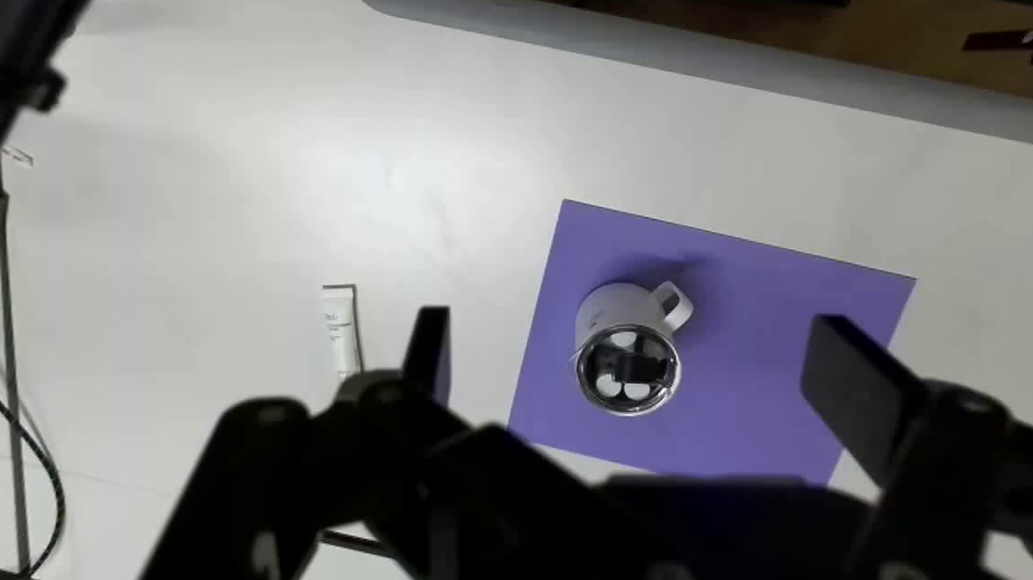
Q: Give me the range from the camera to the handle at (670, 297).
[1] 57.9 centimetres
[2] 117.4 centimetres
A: [1] 57.9 centimetres
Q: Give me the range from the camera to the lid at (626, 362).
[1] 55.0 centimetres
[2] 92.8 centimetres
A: [1] 55.0 centimetres
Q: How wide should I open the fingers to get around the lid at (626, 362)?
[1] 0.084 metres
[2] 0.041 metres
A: [1] 0.084 metres
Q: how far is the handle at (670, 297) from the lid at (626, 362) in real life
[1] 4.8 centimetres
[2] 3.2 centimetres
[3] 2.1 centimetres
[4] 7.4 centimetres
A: [4] 7.4 centimetres
